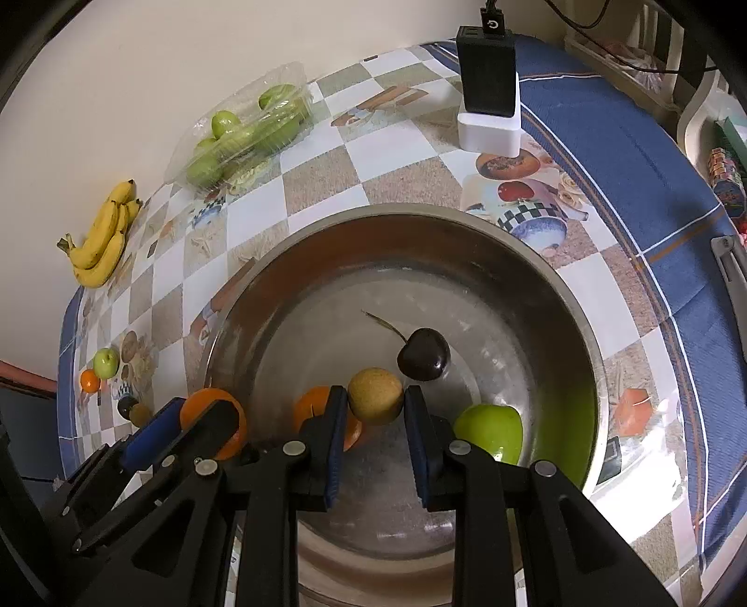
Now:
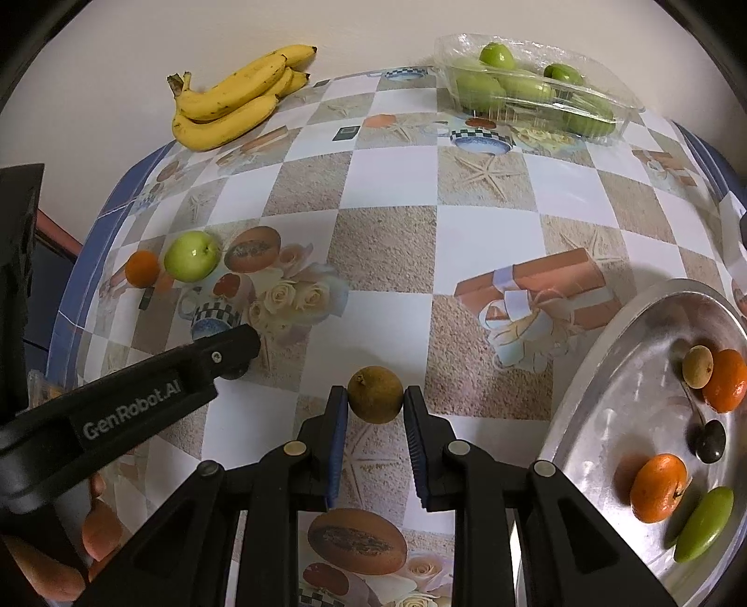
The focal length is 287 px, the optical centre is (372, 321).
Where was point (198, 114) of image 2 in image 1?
[83, 265]
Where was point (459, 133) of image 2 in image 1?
[197, 216]
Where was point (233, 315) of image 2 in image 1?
[130, 387]
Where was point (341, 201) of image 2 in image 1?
[152, 301]
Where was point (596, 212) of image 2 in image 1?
[268, 218]
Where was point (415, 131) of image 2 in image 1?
[178, 229]
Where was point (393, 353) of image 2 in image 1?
[175, 376]
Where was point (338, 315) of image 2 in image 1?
[157, 367]
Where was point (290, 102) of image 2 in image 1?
[133, 228]
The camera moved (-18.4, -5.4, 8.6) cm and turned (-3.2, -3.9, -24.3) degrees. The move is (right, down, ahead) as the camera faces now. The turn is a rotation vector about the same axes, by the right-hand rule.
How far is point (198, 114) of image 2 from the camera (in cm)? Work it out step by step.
In image 1: (83, 265)
Lens distortion: too large to triangulate
Depth by eye ≈ 24.1 cm
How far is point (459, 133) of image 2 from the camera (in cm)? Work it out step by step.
In image 1: (197, 216)
Lens distortion: too large to triangulate
Depth by eye ≈ 18.9 cm
